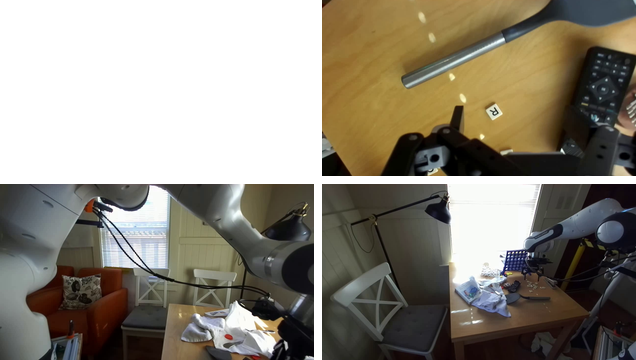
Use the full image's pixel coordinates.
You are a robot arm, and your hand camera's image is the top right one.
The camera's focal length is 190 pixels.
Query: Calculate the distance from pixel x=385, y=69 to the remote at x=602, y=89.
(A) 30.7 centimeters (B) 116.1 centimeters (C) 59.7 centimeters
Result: (A)
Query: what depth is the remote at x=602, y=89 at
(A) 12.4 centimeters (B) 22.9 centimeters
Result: (B)
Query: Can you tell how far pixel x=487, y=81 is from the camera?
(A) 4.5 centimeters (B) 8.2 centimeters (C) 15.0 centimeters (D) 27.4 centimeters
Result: (D)
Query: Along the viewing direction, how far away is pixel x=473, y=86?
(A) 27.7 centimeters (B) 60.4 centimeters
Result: (A)
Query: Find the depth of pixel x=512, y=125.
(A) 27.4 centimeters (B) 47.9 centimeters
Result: (A)
